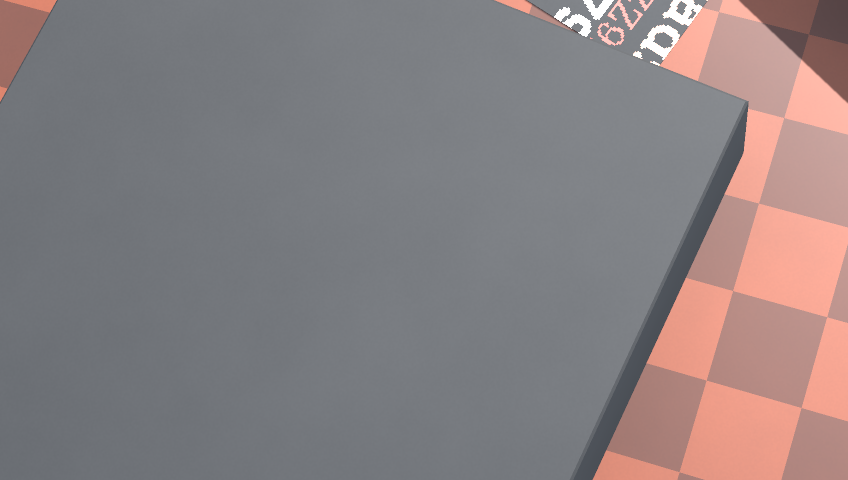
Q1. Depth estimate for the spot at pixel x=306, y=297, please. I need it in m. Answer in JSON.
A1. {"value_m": 0.568}

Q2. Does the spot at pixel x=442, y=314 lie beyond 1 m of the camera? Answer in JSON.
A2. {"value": false}

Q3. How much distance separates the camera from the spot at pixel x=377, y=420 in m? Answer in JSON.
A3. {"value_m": 0.555}

